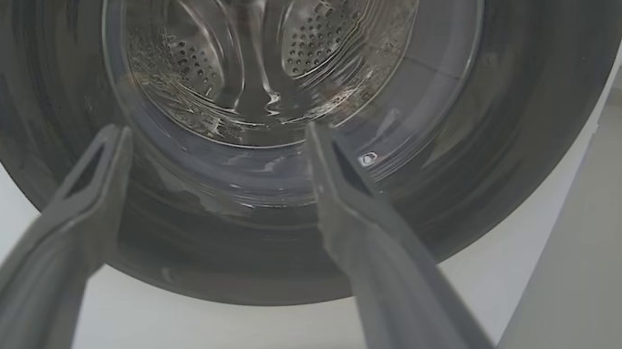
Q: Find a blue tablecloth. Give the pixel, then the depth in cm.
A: blue tablecloth not visible
Q: Any washing machine door in view?
A: yes
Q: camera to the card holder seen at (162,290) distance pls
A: card holder not found
